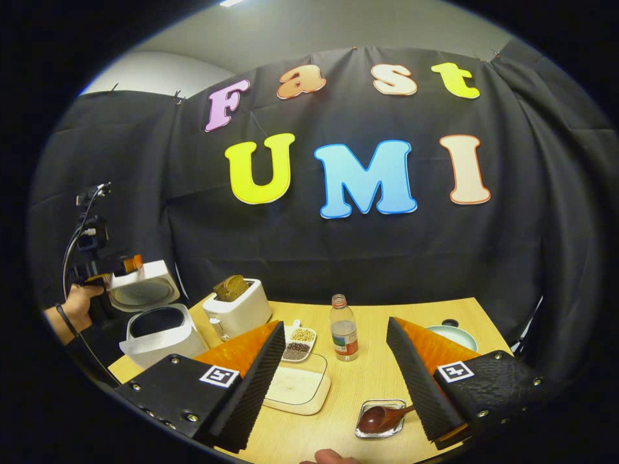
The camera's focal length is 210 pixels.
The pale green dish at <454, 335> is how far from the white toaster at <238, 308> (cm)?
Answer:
~58.5 centimetres
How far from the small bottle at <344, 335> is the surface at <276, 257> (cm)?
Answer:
49.2 centimetres
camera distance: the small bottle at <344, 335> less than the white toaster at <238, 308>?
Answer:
Yes
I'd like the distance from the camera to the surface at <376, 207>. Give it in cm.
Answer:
The depth is 67.8 centimetres.
